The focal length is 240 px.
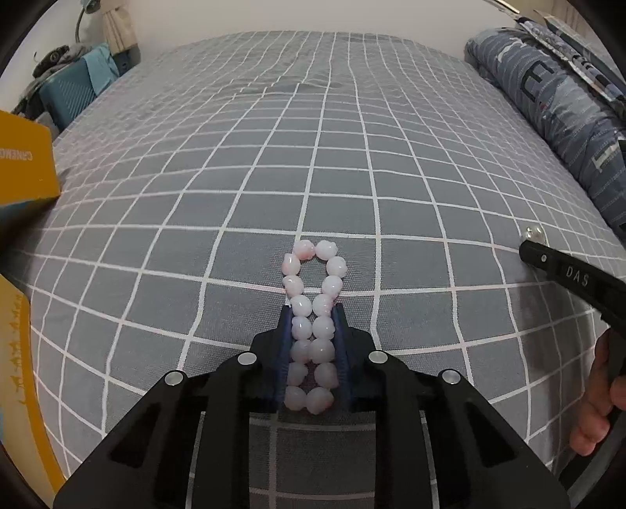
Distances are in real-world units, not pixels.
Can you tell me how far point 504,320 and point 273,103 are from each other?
36.3 centimetres

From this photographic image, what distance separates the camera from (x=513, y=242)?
0.15m

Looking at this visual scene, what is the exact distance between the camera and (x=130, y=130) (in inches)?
10.79

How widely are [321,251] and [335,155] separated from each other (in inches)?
4.45

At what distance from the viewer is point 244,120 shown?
0.833 feet

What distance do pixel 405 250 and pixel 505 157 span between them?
11.87 inches

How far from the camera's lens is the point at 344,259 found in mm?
138

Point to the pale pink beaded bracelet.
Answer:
(313, 321)

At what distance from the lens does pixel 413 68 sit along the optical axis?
469 mm

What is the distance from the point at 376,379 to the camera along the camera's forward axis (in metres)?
0.07

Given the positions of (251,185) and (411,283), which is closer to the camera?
(411,283)

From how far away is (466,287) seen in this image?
12.8 centimetres

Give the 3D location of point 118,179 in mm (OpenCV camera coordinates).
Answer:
(-213, -86, 191)

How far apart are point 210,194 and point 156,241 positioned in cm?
5.5

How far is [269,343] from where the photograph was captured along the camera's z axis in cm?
9.0

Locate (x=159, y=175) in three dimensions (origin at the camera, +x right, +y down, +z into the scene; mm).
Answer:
(-147, -79, 189)

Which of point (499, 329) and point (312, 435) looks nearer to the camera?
point (312, 435)

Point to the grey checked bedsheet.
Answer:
(274, 165)

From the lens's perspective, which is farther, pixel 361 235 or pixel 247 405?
pixel 361 235
